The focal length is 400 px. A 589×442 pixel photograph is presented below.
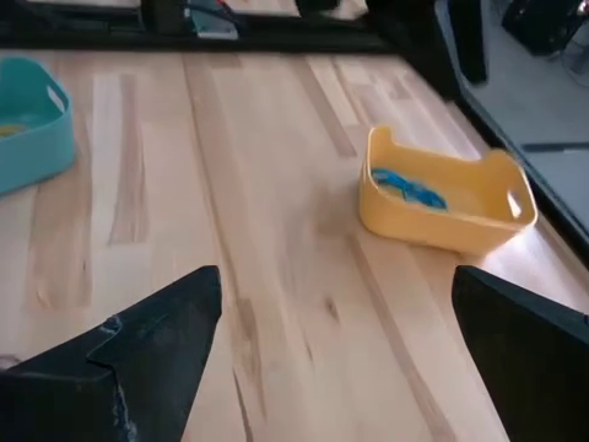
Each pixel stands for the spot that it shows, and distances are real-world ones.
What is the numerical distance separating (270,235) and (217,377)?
0.127m

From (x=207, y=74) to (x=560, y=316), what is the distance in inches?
18.76

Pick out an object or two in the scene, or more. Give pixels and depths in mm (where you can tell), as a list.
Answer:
- teal-green basket (33, 146): 310 mm
- yellow basket (481, 210)

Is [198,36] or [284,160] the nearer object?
[284,160]

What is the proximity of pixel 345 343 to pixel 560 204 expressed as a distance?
29.9 cm

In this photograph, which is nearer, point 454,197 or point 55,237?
point 55,237

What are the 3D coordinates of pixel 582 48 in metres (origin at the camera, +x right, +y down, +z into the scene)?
(2.097, -1.256, 2.797)

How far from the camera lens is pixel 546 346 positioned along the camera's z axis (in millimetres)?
71

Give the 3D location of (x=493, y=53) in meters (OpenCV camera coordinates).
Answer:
(1.397, -1.174, 2.721)

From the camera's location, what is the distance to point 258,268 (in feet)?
1.072

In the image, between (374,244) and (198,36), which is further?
(198,36)

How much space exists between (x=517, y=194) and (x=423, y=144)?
0.134 meters

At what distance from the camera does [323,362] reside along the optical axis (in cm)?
28.8

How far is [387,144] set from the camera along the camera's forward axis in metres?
0.390

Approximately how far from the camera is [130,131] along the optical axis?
397 millimetres

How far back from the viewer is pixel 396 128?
1.581 feet

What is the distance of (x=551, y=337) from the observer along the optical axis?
70mm

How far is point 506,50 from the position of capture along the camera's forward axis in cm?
277.4
